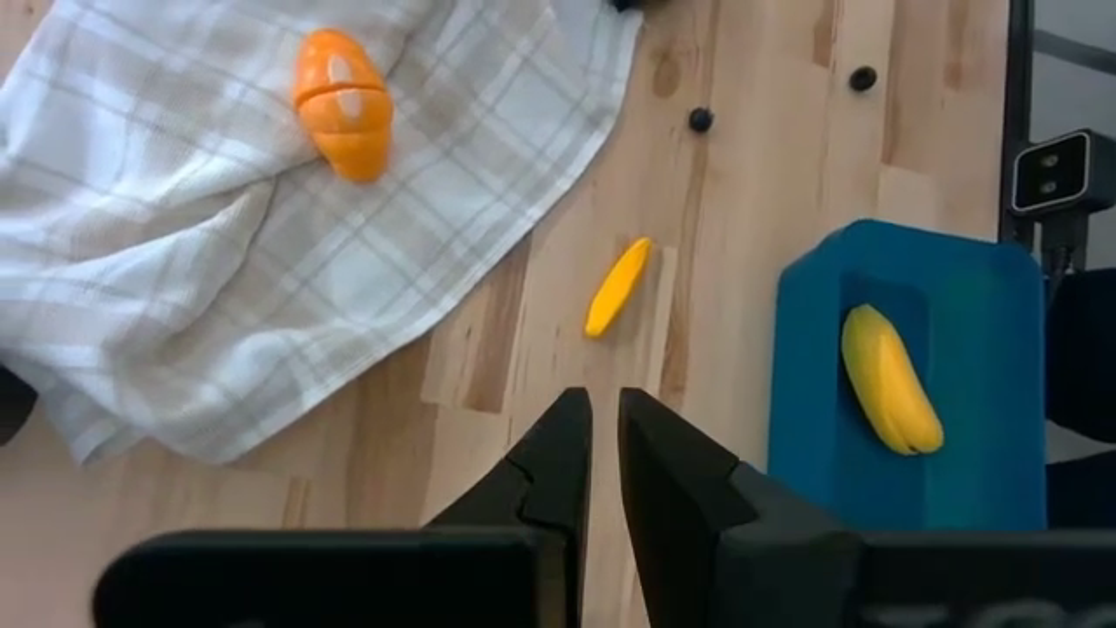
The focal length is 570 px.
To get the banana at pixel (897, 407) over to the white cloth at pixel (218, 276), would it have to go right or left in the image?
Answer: left
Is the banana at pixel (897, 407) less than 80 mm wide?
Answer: yes
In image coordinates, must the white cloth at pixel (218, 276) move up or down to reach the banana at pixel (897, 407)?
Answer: down
